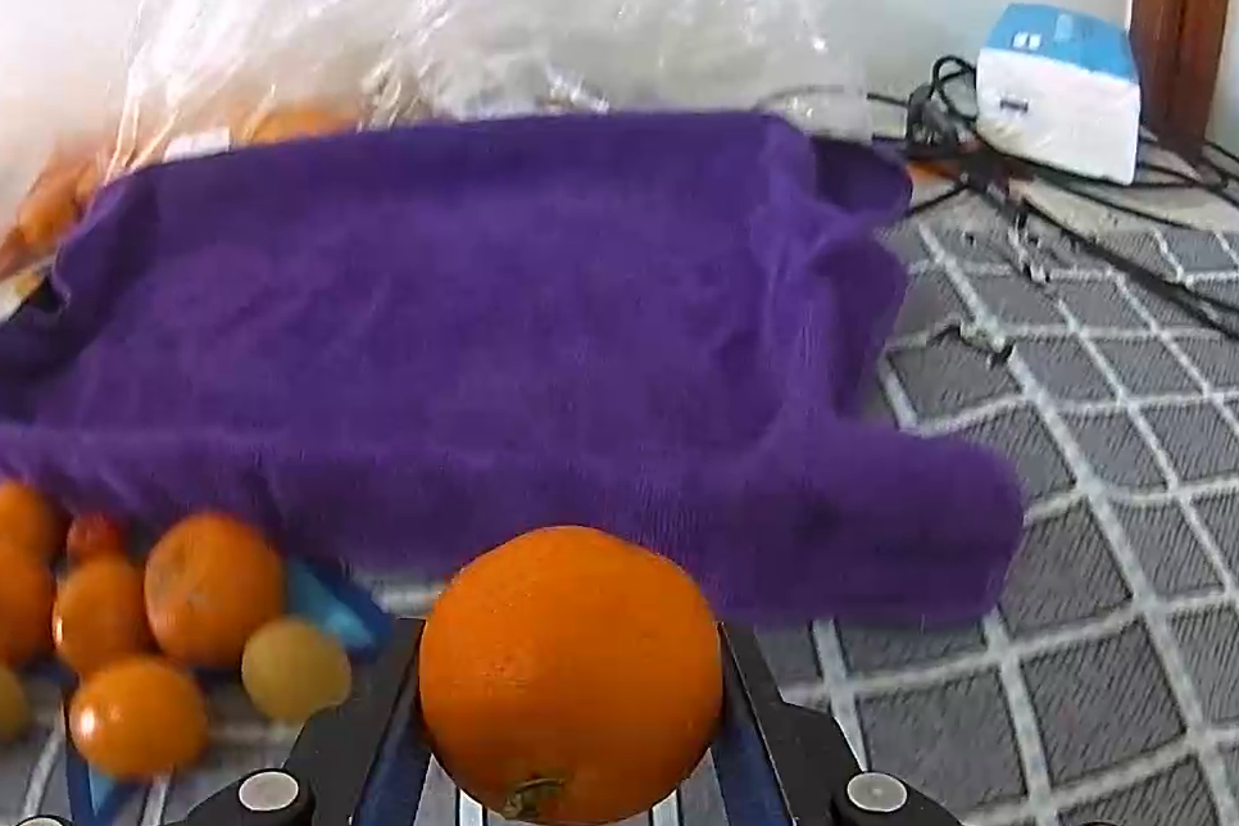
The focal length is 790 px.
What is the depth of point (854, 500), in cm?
16.7
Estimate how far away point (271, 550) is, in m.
0.20
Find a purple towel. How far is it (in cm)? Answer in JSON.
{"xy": [396, 346], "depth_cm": 27.4}
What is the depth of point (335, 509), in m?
0.20
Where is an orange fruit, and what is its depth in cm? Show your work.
Position in the image: (567, 647)
Opposite edges: (418, 677), (721, 677)
Apparent span = 721 − 418 = 303 px
Real span ≈ 3.8 cm
Depth = focal length × real span / apparent span = 790 × 3.8 / 303 = 9.9 cm
